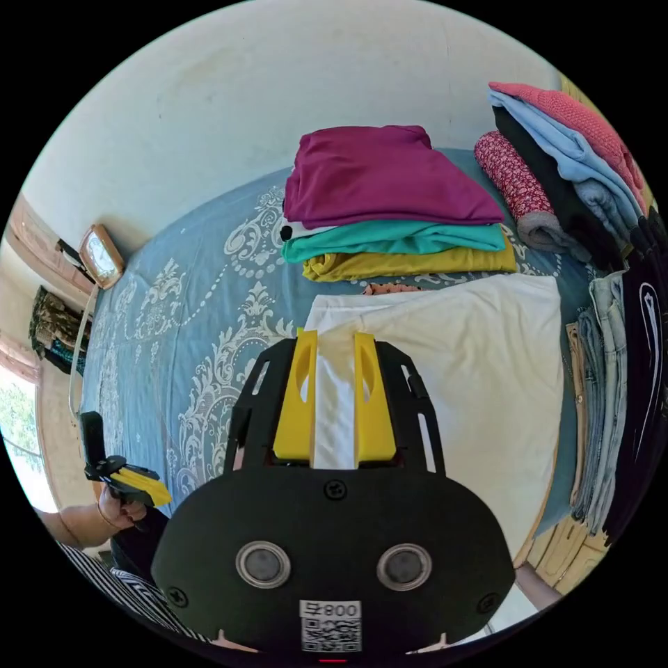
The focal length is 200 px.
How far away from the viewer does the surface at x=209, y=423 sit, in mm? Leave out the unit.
296

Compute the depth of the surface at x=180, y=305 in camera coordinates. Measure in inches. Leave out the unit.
16.4

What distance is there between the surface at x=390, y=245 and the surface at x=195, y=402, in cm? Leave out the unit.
44.7

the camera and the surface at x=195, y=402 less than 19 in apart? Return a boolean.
true

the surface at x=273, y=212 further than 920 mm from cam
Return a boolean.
false

